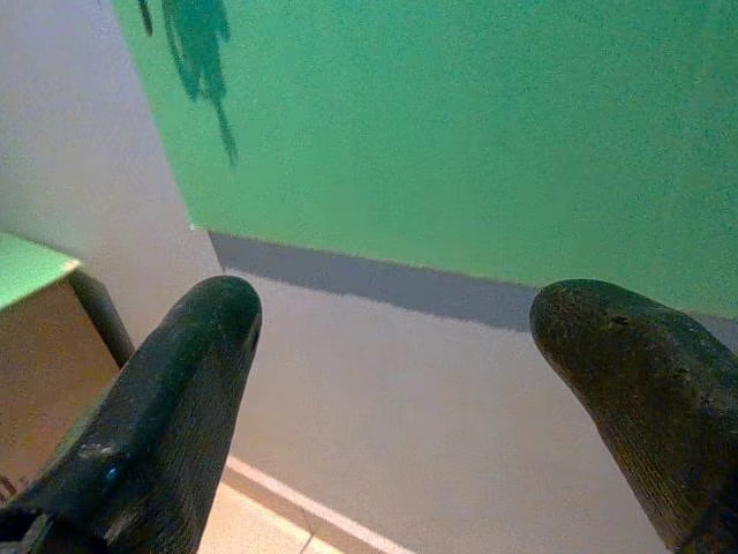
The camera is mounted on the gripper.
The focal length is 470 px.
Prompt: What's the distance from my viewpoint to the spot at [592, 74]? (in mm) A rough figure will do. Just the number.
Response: 215

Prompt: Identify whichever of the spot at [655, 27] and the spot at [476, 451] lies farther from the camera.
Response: spot at [476, 451]

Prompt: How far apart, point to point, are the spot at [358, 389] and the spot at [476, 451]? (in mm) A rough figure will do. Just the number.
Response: 132

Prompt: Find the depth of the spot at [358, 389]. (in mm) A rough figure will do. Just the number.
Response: 487

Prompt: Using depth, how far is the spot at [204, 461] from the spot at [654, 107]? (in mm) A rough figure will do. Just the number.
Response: 231

